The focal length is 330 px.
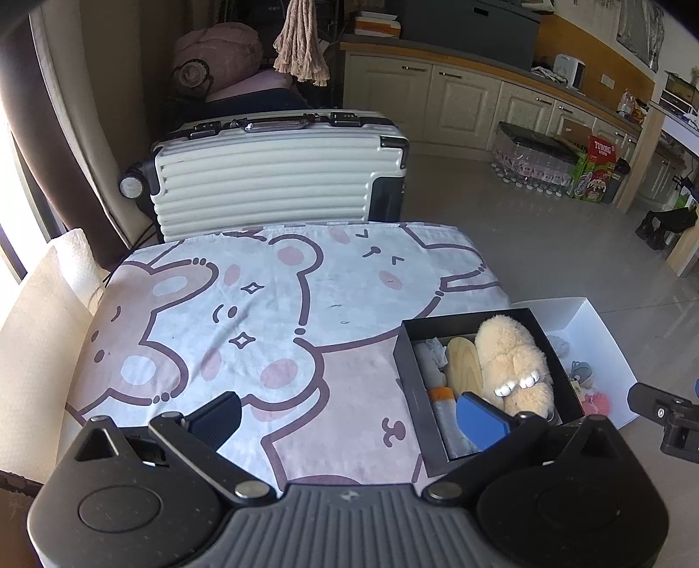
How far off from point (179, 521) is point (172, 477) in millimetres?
15

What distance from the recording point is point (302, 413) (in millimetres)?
359

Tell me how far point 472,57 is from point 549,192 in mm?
720

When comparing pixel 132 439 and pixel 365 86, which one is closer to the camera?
pixel 132 439

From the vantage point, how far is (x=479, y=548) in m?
0.041

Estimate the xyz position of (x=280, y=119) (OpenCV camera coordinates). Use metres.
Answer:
(-0.121, -0.350, 0.505)

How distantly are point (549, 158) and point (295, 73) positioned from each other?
1.306 metres

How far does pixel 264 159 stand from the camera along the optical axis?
1.601ft

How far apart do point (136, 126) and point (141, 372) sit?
525 mm

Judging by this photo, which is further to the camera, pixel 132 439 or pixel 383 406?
pixel 383 406

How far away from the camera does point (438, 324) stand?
1.284 feet

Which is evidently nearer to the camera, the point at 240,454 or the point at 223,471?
the point at 223,471

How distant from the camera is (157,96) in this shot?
0.540 meters

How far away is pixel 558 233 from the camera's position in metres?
1.028

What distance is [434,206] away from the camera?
1027 mm

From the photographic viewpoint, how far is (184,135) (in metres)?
0.494

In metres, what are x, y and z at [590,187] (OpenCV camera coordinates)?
(1.251, -0.648, 1.235)

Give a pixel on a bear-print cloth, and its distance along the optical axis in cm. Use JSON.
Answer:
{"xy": [271, 315], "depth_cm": 45.5}
